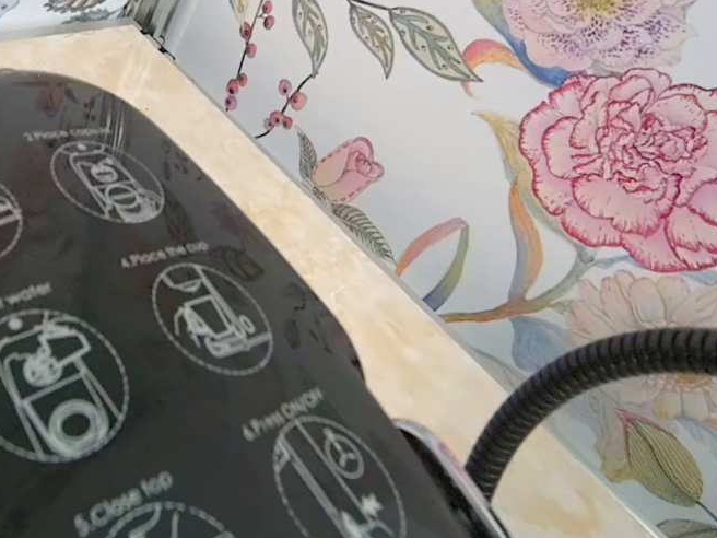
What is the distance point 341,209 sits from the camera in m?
0.718

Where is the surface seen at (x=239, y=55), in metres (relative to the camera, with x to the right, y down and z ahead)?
(-0.117, -0.199, 0.716)

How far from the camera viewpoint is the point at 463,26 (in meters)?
0.620

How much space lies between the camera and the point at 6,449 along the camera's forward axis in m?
0.083

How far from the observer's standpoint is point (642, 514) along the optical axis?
2.218 feet

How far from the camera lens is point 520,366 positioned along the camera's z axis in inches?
26.96

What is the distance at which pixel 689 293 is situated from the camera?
61.0 cm

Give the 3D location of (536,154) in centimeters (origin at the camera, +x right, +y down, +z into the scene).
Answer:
(12.8, -8.6, 62.8)

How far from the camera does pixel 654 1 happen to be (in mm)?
563

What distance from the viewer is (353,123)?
68.6cm

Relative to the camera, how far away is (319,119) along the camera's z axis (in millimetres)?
700

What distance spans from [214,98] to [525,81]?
298 mm

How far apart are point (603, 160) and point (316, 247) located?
0.215 metres

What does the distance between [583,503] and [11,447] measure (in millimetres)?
528

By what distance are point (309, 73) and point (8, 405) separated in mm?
633

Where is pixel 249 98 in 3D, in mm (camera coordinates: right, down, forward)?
(-109, -159, 726)
